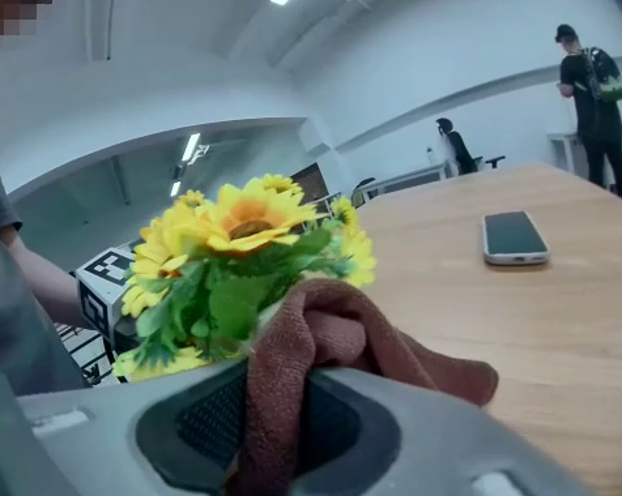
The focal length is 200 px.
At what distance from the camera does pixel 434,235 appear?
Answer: Close to 0.34m.
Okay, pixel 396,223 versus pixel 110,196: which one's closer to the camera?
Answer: Pixel 396,223 is in front.
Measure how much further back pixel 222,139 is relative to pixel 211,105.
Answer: That's about 1.98m.
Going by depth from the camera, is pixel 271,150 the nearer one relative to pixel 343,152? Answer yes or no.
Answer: No
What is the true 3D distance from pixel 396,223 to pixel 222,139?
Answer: roughly 4.63m
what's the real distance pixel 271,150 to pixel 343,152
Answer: Looks like 1.68m.
